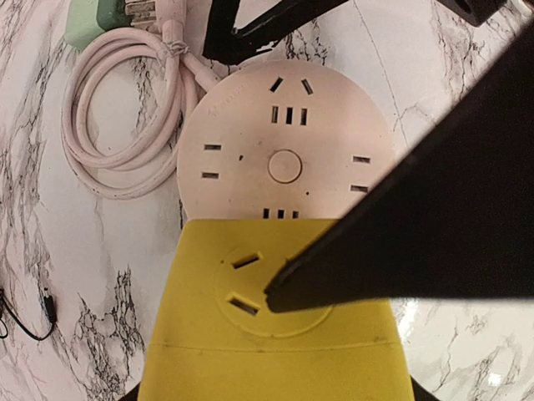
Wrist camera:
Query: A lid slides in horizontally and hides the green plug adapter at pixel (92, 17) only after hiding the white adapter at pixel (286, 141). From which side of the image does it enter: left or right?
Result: right
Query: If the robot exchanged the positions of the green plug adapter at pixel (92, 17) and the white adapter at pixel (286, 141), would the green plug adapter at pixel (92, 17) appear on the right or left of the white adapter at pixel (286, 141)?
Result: right
